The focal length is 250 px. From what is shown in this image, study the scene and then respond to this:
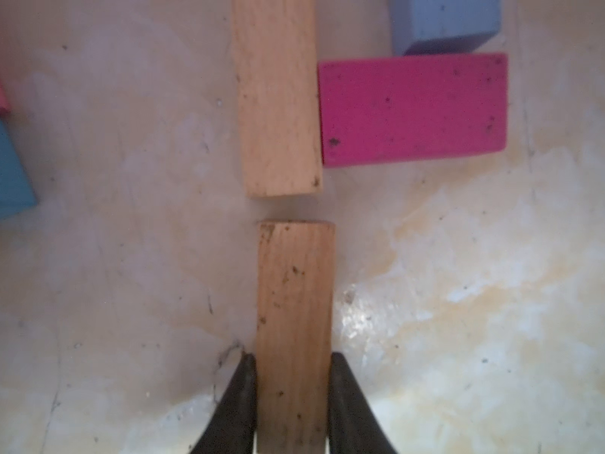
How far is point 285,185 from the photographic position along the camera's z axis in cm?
7.8

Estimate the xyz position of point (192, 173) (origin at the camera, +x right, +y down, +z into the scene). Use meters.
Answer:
(-0.039, -0.018, 0.087)

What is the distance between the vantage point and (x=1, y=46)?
0.076 metres

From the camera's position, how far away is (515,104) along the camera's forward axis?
10.0 cm

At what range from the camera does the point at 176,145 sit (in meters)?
0.086

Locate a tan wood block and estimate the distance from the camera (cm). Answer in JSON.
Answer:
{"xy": [294, 299], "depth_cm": 8.2}

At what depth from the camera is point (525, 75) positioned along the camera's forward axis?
99 millimetres

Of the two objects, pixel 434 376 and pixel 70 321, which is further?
pixel 434 376

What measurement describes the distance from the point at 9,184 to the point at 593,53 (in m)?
0.207

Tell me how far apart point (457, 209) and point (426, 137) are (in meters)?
0.034

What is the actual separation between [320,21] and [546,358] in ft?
0.513

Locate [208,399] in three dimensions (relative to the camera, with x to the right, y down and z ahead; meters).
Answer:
(-0.037, 0.062, 0.097)

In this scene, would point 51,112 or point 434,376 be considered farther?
point 434,376

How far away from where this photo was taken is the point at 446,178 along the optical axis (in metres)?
0.100

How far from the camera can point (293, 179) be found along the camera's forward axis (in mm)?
79

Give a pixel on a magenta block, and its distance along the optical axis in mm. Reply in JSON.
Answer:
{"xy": [411, 110], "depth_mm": 81}

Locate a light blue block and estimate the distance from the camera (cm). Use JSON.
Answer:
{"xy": [442, 24], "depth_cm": 8.0}

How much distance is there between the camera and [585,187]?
10.7 centimetres

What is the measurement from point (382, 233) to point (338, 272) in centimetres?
2.2

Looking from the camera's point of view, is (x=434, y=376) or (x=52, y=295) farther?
(x=434, y=376)
